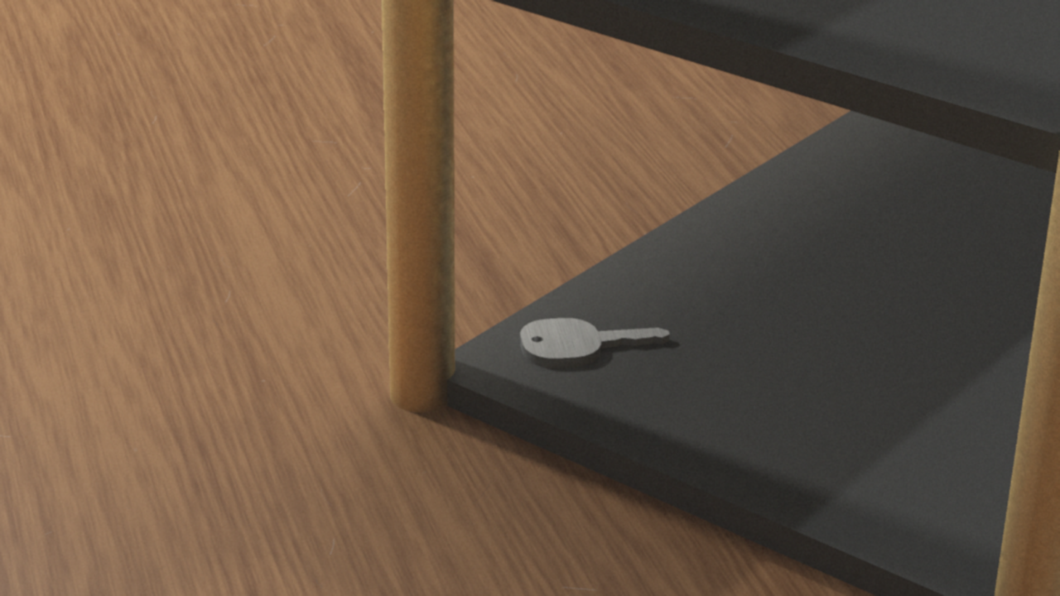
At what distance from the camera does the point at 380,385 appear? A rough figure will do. roughly 72 cm
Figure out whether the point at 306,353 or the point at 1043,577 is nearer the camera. the point at 1043,577
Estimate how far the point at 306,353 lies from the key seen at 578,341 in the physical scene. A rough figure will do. roughly 9 cm
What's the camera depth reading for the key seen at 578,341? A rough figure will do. roughly 72 cm
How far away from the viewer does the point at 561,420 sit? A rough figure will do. roughly 68 cm
